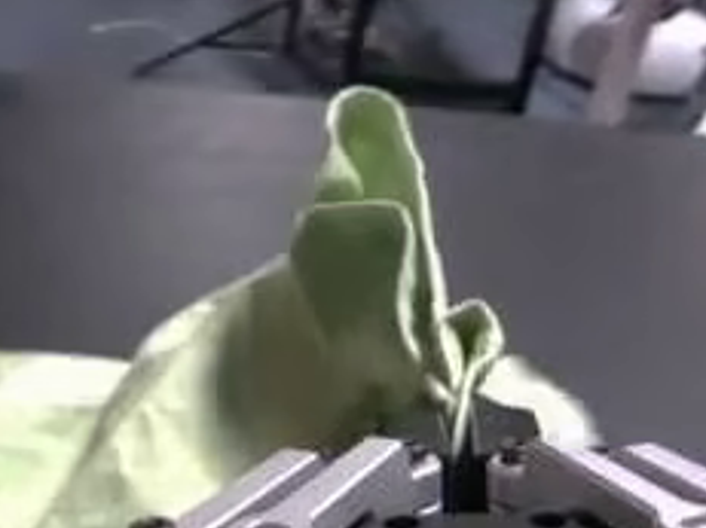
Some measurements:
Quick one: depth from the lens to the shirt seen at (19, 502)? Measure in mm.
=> About 296 mm.
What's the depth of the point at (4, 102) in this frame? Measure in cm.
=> 54.8 cm, roughly.
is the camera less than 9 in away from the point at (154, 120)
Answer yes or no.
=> no
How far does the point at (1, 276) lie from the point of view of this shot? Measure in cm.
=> Estimated at 42.8 cm.
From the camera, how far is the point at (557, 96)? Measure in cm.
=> Close to 290.6 cm.
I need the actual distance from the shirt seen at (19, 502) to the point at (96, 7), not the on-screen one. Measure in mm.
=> roughly 2731 mm
